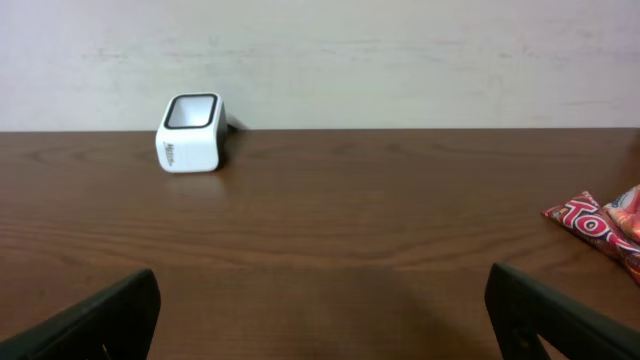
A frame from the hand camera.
Q1. Camera view: the red wrapper seen at (581, 216) left or right of the gripper?
A1. The red wrapper seen at (581, 216)? right.

Q2. What advance is still needed to bring the fingertips level with the white rounded barcode scanner seen at (192, 131) in inches?
A2. Close to 14.2 inches.

Q3. How far should the hand move laterally to line up with the white rounded barcode scanner seen at (192, 131) in inches?
A3. About 6.9 inches left.

Q4. Along the gripper's axis, how far is the red wrapper seen at (581, 216) ahead of the jaws in inches?
A4. The red wrapper seen at (581, 216) is 9.0 inches ahead.

